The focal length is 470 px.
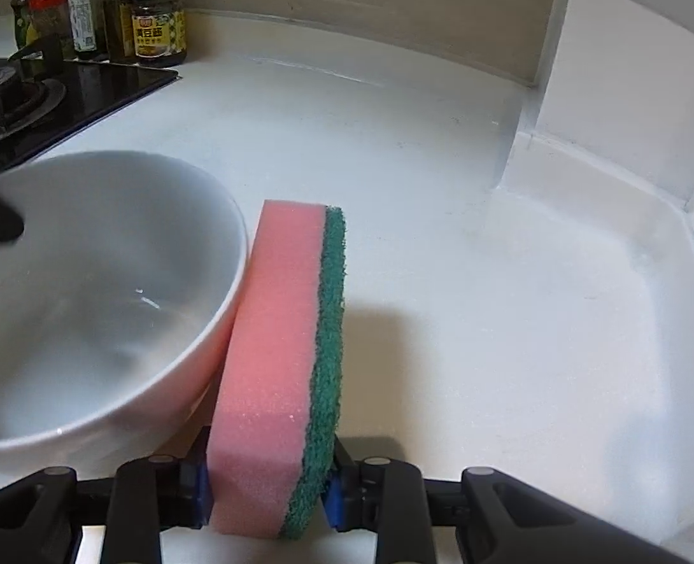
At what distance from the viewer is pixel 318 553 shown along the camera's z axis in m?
0.15

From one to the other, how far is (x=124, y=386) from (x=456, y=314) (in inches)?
6.84

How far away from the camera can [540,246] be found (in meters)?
0.32

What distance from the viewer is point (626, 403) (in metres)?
0.23

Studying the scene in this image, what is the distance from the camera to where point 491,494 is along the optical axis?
7.9 centimetres

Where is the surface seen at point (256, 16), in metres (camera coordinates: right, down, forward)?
(-0.094, -0.322, 0.502)

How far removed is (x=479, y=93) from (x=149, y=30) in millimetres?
373

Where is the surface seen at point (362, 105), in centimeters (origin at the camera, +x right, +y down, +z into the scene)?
(2.0, -17.5, 45.2)

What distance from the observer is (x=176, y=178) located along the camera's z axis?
17.2 cm

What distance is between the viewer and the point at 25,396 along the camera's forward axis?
0.15 metres

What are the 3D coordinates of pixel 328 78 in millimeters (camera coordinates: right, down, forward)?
(-13, -227, 499)

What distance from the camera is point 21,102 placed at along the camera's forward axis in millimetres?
375

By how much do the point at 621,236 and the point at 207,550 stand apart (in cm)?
36.0

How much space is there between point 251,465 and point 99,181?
0.14m

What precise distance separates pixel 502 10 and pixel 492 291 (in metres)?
0.31

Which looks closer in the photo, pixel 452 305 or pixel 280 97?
pixel 452 305

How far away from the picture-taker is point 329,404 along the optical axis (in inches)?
4.39

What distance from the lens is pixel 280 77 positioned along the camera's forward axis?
1.593 feet

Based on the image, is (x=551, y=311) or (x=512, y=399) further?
(x=551, y=311)

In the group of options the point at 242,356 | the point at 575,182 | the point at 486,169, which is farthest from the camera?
the point at 486,169

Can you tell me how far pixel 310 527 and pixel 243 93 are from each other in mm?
414

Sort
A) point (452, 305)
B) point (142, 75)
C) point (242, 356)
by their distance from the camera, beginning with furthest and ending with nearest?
point (142, 75)
point (452, 305)
point (242, 356)
